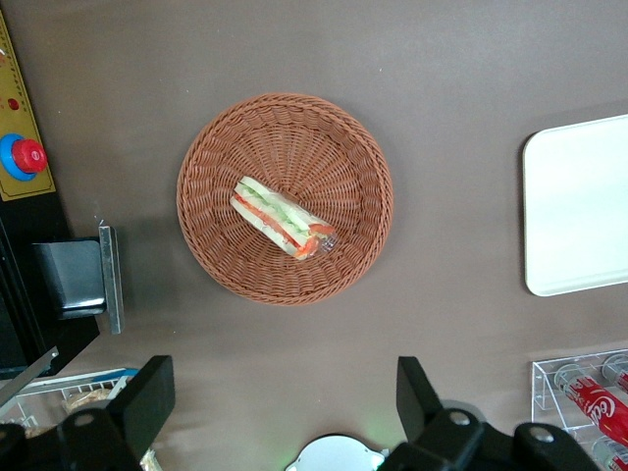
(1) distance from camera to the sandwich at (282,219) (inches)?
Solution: about 18.7 in
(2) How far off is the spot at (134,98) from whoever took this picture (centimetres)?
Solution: about 52.2 cm
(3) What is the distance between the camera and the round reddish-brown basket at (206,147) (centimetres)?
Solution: about 49.7 cm
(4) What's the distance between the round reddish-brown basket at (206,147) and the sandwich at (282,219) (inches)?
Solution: about 5.5 in
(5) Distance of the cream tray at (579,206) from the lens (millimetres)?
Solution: about 579 mm
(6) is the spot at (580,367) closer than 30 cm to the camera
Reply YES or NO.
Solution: NO
